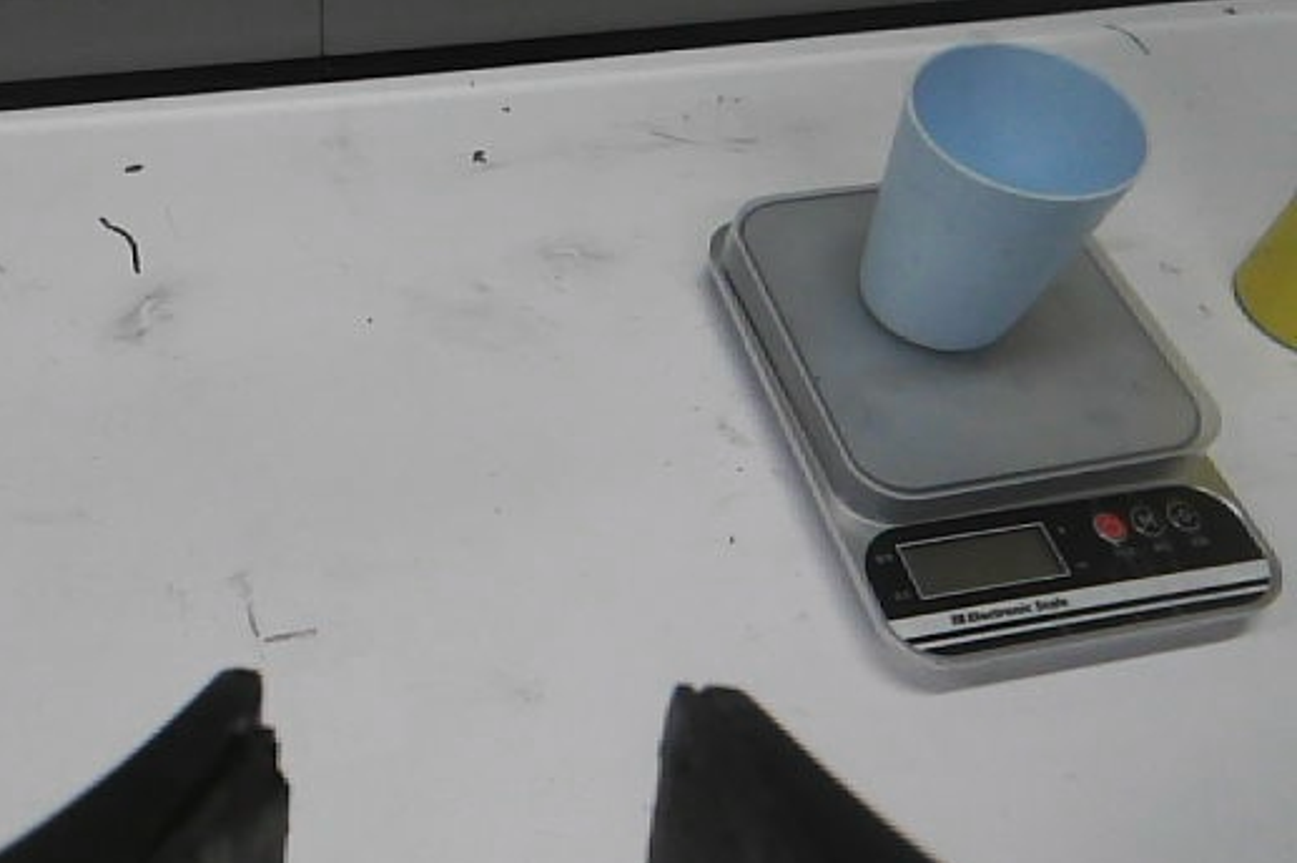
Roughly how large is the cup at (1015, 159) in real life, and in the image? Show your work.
Physical span ≈ 9.9 cm
Endpoints: (961, 351), (1046, 54)
Span in pixels = √((1046 − 961)² + (351 − 54)²) = 309 px
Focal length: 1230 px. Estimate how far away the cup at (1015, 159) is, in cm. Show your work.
Depth = focal length × physical span ÷ span in pixels = 1230 × 9.9 ÷ 309 = 39.4 cm
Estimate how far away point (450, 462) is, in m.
0.44
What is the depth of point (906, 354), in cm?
43.7
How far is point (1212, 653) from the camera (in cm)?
41.8
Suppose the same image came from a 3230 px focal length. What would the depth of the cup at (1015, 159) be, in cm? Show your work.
Depth = focal length × physical span ÷ span in pixels = 3230 × 9.9 ÷ 309 = 103.5 cm
